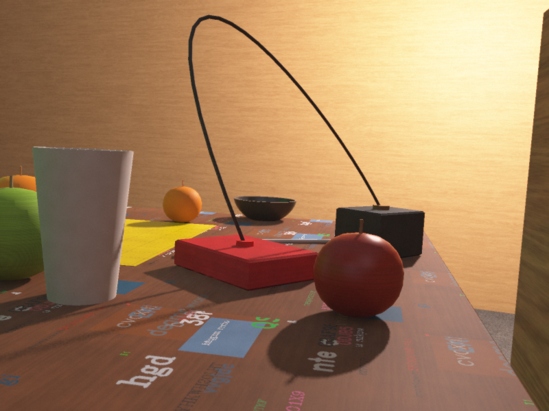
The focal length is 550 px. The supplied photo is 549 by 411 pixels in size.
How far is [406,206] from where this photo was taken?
9.254 ft

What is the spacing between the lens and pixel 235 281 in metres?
0.465

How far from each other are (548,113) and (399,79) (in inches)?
80.38

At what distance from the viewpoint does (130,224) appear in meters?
0.800

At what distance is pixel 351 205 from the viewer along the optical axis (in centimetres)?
292.1

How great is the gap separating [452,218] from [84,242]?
257.6cm

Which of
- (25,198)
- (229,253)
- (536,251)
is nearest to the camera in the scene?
(25,198)

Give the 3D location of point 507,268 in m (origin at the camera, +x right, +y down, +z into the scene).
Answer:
(1.138, 0.307, 2.676)

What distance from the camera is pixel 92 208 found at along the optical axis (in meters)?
0.383

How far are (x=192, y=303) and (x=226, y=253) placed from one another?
7.8 cm

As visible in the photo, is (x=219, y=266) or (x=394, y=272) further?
(x=219, y=266)

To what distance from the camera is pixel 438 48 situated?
2709mm

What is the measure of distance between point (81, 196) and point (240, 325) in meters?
0.141

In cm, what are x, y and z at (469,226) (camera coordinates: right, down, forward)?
(96.7, 10.4, 272.3)

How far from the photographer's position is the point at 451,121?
106.86 inches

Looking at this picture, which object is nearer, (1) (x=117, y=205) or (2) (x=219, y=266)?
(1) (x=117, y=205)

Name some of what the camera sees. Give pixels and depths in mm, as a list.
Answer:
- bowl (264, 208): 884 mm
- cup (82, 220): 381 mm

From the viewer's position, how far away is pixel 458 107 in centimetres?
269.8
